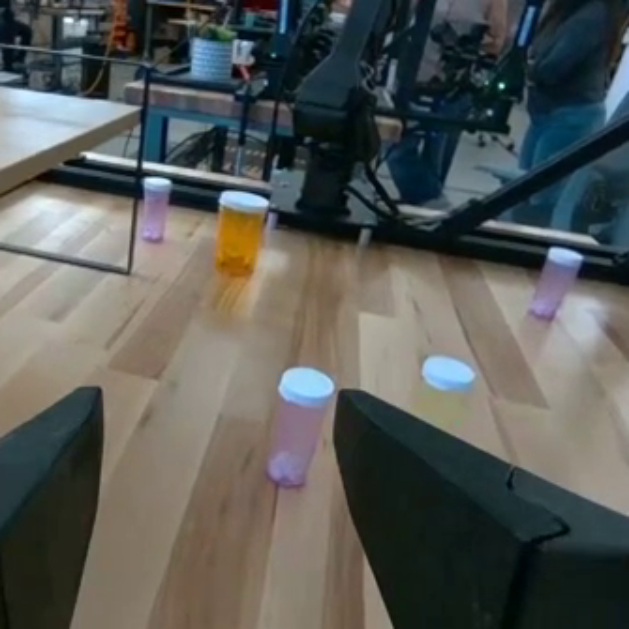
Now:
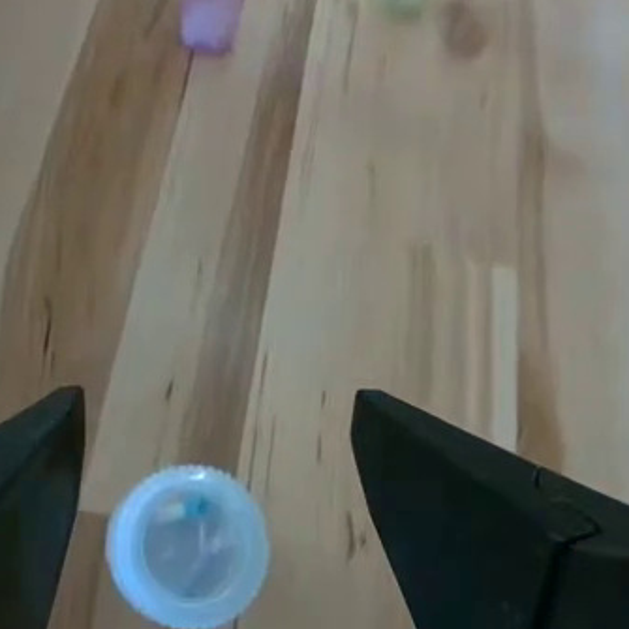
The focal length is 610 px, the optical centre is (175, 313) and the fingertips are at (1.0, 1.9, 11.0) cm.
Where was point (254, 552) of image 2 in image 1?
out of view
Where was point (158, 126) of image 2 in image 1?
[258, 538]
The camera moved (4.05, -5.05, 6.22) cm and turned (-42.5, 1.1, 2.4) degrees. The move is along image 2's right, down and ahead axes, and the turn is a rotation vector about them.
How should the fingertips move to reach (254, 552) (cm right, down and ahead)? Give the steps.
Same point in image 1: out of view, so can't triangulate
Depth by eye ≈ 12.7 cm
Right of the camera = (x - centre x) × depth / focal length = (254 - 175) × 12.7 / 610 = 1.6 cm
Down from the camera = (y - centre y) × depth / focal length = (552 - 313) × 12.7 / 610 = 5.0 cm
From the fingertips = (right, down, depth) - fingertips = (1.6, 5.0, 12.7) - (1.0, 1.9, 11.0) = (0.6, 3.1, 1.7) cm
Between the fingers? no
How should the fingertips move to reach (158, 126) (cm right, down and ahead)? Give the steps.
Same point in image 1: (258, 538)
Lens distortion: small
Without the rotation = (258, 538) rotated by (42.5, -1.1, -2.4) degrees = (246, 60)
Shift in x = 246 - 158 = 88 px
Pixels from centre = 246 - 175 = 71 px
Depth = (focal length × move right - pixels from centre × move ahead) / shift = (610 × 4.05 - 71 × 6.22) / 88 = (2470.5 - 441.62) / 88 = 2028.88 / 88 = 23.1 cm
Right of the camera = (x - centre x) × depth / focal length = (158 - 175) × 23.1 / 610 = -0.6 cm
Down from the camera = (y - centre y) × depth / focal length = (126 - 313) × 23.1 / 610 = -7.1 cm
From the fingertips = (right, down, depth) - fingertips = (-0.6, -7.1, 23.1) - (1.0, 1.9, 11.0) = (-1.6, -9.0, 12.1) cm
Between the fingers? no
